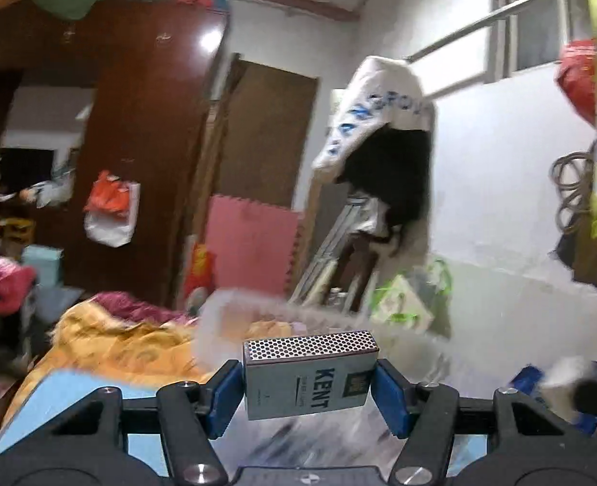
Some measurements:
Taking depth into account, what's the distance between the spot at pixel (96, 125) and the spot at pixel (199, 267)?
approx. 129.2 centimetres
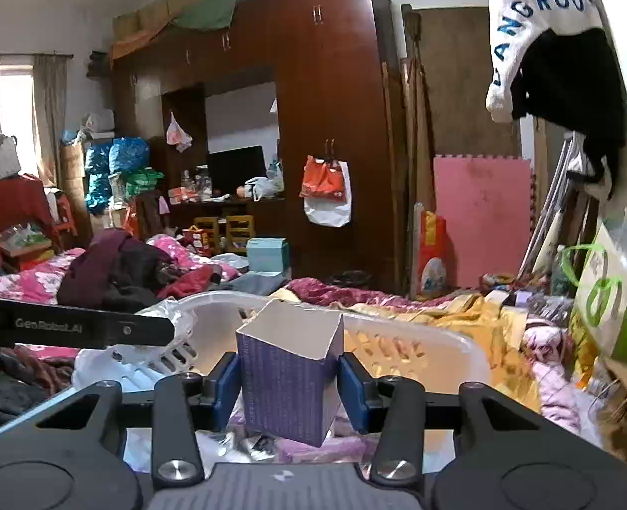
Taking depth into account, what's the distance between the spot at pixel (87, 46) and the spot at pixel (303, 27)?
approx. 271.0 centimetres
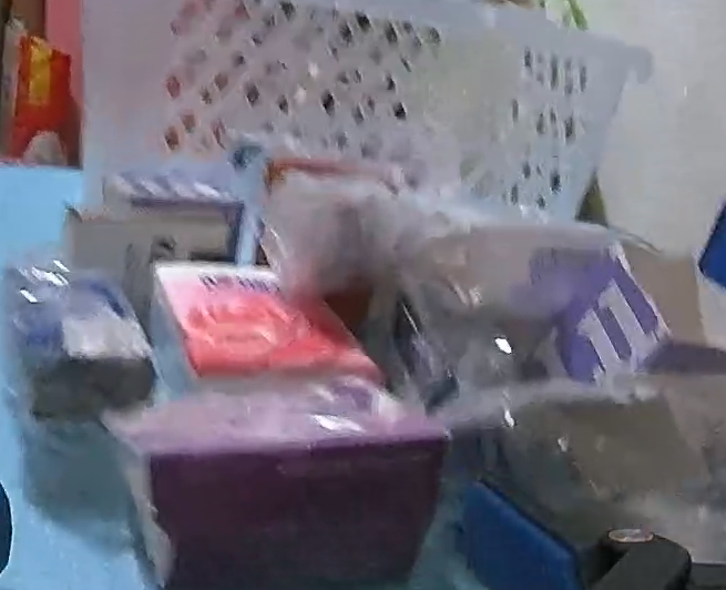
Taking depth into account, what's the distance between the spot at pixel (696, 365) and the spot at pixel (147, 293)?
approx. 18.2 centimetres
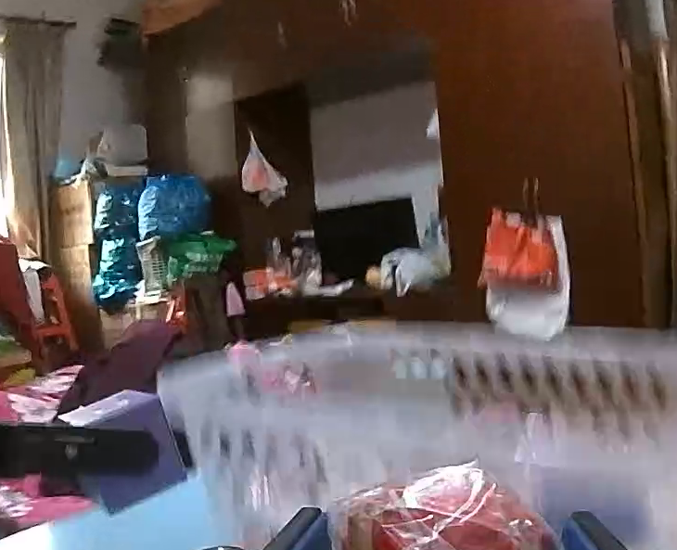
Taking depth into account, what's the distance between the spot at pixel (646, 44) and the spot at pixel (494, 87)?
approx. 67.7 centimetres
